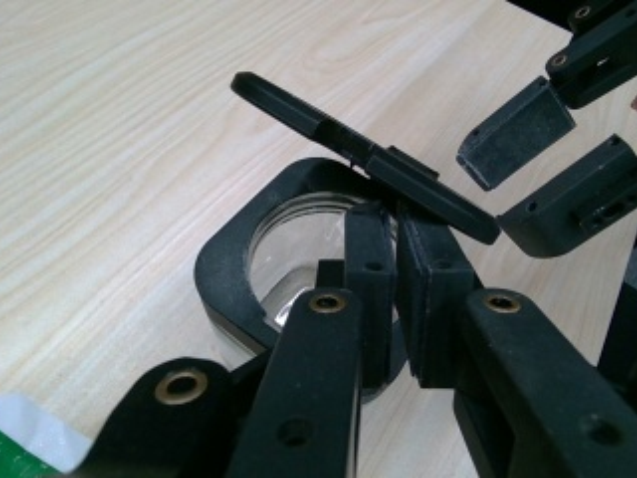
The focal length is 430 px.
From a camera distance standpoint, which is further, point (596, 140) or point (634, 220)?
point (596, 140)

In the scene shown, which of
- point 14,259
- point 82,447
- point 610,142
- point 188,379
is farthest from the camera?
point 14,259

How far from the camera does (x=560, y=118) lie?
0.142 metres

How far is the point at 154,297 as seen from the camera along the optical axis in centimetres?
21.8

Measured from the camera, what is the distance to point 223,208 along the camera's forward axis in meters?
0.250

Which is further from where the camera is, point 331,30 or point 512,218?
point 331,30

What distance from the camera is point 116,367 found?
0.200 metres

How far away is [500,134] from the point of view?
14.6 centimetres

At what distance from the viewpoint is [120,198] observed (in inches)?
9.75

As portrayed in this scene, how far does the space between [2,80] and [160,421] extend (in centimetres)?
31.7

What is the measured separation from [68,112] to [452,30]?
309mm

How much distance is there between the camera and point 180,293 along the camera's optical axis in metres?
0.221

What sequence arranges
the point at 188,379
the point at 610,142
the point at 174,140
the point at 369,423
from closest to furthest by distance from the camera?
the point at 188,379 < the point at 610,142 < the point at 369,423 < the point at 174,140

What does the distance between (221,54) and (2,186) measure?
0.164 metres

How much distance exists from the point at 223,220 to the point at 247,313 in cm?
12.7

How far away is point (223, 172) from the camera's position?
10.39 inches

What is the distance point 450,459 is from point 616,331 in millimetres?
225

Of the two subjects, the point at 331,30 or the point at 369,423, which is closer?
the point at 369,423

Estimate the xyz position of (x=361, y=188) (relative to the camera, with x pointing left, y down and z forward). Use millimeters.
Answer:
(-16, -18, 154)

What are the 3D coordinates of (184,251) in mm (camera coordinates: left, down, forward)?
(70, 7, 233)

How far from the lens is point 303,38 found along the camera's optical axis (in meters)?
0.343

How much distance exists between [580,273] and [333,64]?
0.229 metres

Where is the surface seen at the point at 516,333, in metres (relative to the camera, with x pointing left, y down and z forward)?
(-0.029, 0.014, 0.060)
